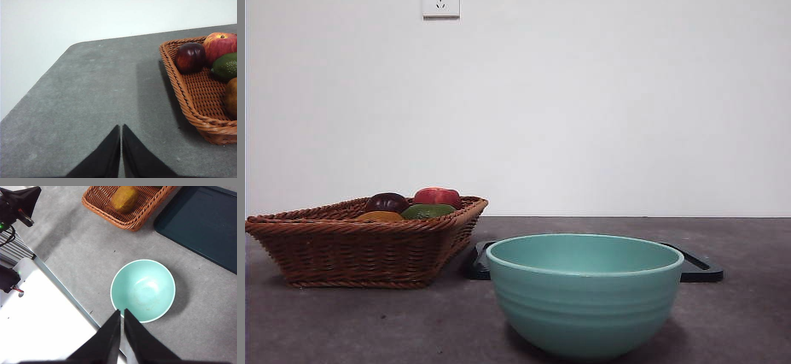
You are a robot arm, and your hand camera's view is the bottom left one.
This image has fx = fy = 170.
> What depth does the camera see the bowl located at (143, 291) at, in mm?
351 mm
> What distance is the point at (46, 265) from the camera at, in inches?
18.7 in
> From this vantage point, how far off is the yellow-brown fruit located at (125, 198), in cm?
39.8 cm
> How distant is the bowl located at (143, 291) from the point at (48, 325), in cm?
23.9 cm
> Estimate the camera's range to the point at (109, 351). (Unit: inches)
2.9 in
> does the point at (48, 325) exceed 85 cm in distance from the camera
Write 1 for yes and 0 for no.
0
